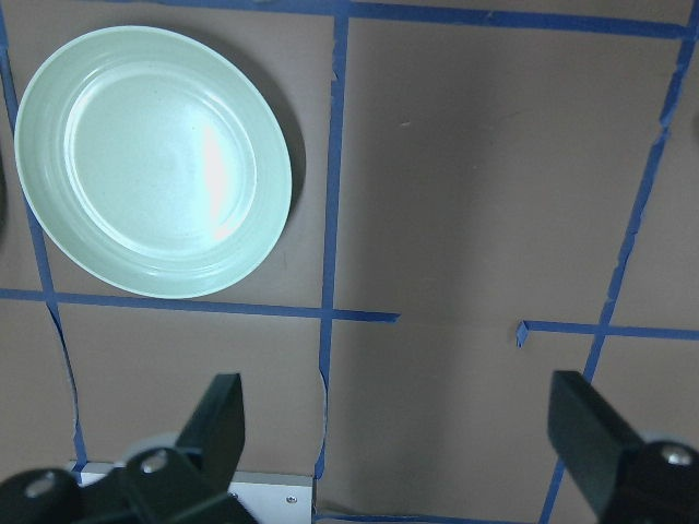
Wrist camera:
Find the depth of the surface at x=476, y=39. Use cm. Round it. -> 35 cm
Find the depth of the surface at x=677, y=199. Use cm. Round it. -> 39 cm
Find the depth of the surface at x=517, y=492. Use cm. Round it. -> 52 cm
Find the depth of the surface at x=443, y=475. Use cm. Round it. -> 51 cm
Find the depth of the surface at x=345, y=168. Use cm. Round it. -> 39 cm
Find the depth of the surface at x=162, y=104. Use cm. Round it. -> 36 cm
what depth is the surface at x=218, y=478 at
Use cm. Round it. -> 12 cm
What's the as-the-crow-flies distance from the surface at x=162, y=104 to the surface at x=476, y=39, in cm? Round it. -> 22 cm
